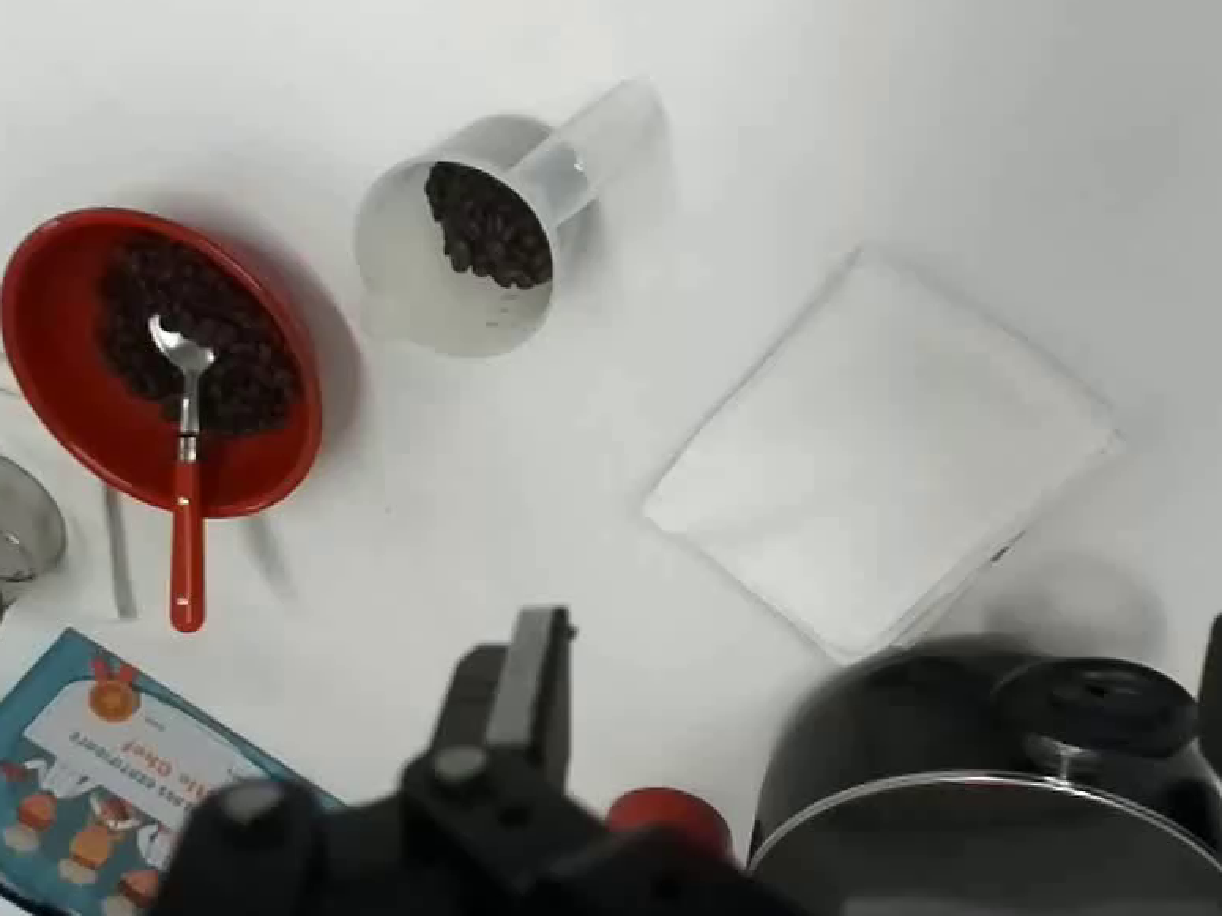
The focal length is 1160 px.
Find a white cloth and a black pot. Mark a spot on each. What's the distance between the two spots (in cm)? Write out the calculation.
White cloth: pixel (904, 432), depth ≈ 52.4 cm
Black pot: pixel (987, 790), depth ≈ 51.4 cm
Difference in the image plane ≈ 16.4 cm
Depth difference = 52.4 - 51.4 = 1.0 cm
Total distance = sqrt(difference in the image plane^2 + depth difference^2) = sqrt(16.4^2 + 1.0^2) = 16.4 cm
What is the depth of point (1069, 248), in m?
0.48
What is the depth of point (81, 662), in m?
0.73
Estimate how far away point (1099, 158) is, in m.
0.46
